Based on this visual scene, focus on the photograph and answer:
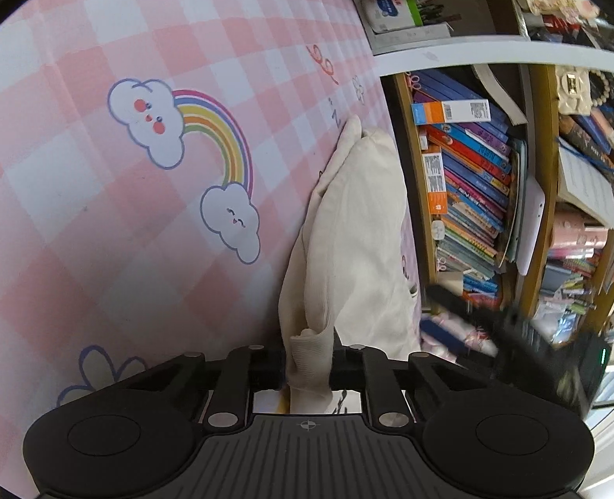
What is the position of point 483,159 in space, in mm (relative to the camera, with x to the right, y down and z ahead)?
(368, -193, 513)

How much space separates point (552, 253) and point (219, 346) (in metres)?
0.711

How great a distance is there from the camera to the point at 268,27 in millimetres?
155

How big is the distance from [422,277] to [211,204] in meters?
0.665

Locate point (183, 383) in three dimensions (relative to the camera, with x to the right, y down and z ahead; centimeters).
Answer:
(-3.5, 3.7, 7.1)

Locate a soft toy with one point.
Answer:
(457, 331)

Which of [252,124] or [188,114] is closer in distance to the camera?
[188,114]

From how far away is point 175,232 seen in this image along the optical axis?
4.06 inches

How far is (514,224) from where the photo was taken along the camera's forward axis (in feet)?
1.721

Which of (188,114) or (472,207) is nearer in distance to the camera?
(188,114)

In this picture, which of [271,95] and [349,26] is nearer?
[271,95]

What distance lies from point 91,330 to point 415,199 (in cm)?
60.0

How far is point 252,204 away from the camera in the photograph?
0.474ft

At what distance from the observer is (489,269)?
2.201ft

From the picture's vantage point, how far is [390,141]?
0.319 metres

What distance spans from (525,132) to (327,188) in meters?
0.551

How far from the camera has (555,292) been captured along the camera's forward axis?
0.524m

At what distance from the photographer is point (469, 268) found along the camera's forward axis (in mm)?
689
